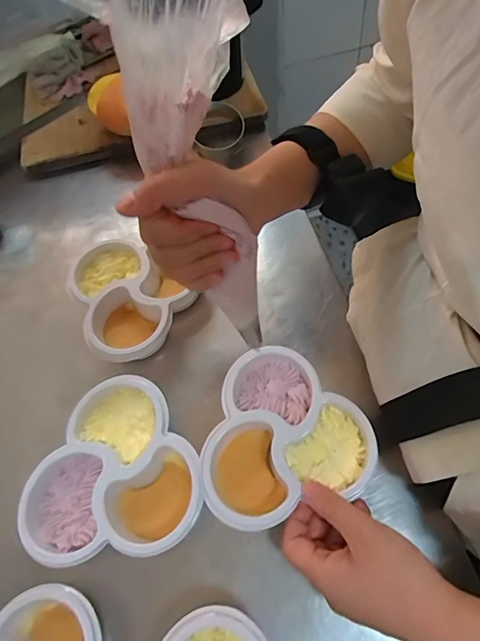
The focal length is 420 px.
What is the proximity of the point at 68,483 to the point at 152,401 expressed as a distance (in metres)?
0.090

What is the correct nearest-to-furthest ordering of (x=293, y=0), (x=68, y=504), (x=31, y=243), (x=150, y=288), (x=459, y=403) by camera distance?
(x=459, y=403), (x=68, y=504), (x=150, y=288), (x=31, y=243), (x=293, y=0)

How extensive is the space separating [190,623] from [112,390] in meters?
0.184

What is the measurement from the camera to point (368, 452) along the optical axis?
362 millimetres

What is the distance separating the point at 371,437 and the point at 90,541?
0.236m

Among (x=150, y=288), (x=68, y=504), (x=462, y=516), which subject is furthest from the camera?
(x=150, y=288)

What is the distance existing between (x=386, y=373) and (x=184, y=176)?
223mm

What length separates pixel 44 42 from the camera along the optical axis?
2.073ft

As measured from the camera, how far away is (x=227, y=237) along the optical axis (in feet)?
0.915

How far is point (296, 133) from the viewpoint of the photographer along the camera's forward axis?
0.325 m

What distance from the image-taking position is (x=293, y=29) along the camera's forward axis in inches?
33.60

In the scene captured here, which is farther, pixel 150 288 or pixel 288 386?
pixel 150 288

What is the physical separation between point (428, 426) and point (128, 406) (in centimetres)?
25.4

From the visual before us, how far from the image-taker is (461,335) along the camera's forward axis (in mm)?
290

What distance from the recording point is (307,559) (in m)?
0.328

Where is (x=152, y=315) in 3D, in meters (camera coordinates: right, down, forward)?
(-0.094, -0.009, 0.466)

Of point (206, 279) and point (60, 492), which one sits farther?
point (60, 492)

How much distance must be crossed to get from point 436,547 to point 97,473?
0.285 m

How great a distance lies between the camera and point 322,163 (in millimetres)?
323

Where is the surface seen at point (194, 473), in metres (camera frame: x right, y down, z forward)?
(-0.035, 0.120, 0.364)

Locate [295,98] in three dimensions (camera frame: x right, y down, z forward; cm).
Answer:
(14.1, -56.9, 99.3)

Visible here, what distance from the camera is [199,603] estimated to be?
36.7 centimetres

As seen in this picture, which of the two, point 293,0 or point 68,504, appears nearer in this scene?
point 68,504
